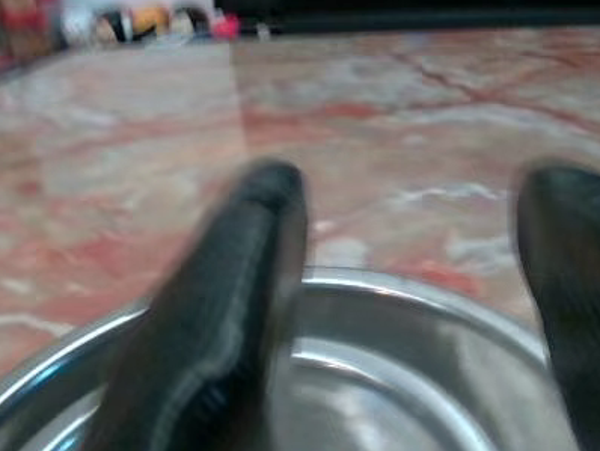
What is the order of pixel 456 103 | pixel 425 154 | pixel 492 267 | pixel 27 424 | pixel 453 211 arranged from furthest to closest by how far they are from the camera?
pixel 456 103
pixel 425 154
pixel 453 211
pixel 492 267
pixel 27 424

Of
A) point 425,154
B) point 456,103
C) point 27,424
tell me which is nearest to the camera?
point 27,424

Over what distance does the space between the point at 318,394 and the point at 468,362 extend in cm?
4.2

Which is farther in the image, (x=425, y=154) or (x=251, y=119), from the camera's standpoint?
(x=251, y=119)

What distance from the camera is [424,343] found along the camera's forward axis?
173 mm

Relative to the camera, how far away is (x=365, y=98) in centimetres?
53.8

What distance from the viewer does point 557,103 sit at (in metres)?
0.482

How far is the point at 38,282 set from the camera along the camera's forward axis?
304 millimetres

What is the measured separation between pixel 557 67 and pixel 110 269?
0.473 meters

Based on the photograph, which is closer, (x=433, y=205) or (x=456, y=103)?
(x=433, y=205)

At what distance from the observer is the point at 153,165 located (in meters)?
0.437

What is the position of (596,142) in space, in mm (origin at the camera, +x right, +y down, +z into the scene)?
(198, -55, 400)

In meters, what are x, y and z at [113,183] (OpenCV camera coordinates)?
(-0.123, -0.028, 0.411)

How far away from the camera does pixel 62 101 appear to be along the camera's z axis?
0.627 meters

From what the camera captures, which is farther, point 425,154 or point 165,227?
point 425,154

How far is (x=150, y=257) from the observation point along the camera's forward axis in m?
0.316

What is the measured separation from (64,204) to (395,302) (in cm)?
27.1

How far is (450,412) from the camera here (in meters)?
0.151

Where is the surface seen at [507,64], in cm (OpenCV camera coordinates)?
(20.8, -16.2, 60.5)

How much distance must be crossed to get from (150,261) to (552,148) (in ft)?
0.867

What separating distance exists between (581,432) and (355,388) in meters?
0.093

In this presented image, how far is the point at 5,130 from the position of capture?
55.4cm

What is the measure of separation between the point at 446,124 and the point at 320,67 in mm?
245
